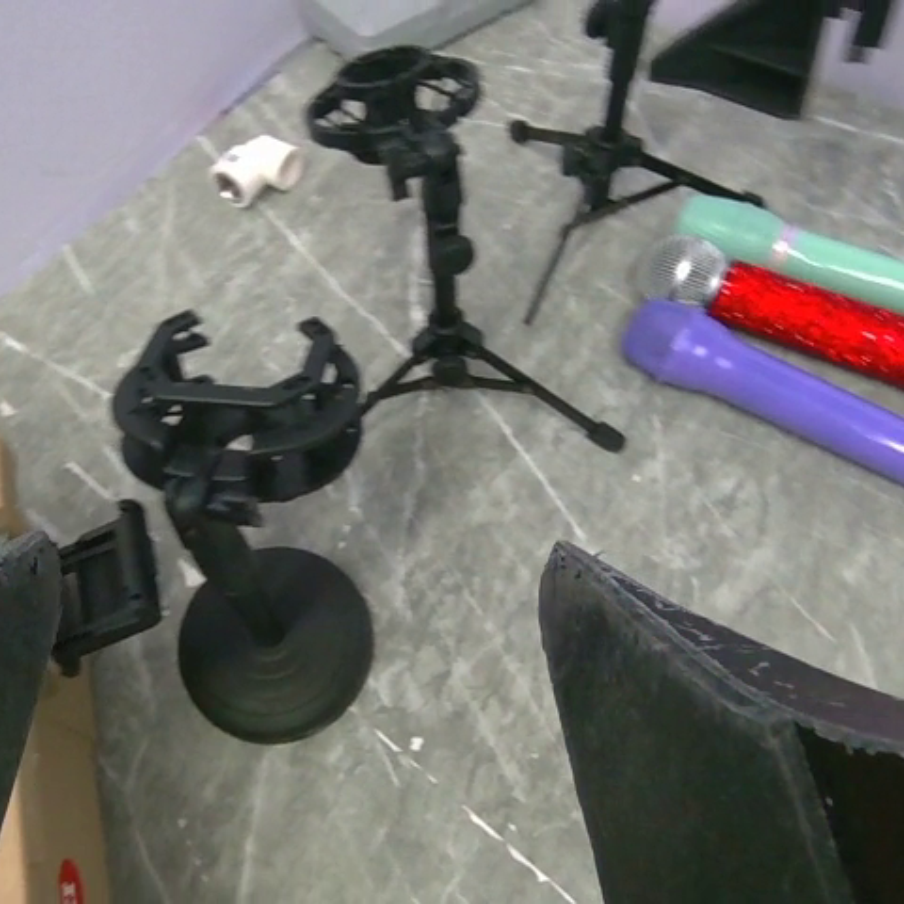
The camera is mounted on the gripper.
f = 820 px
The small round-base stand at (x=277, y=626) is positioned to the gripper's left.
The fingertips would draw level with the small round-base stand at (x=277, y=626) after a forward move of 12.2 cm.
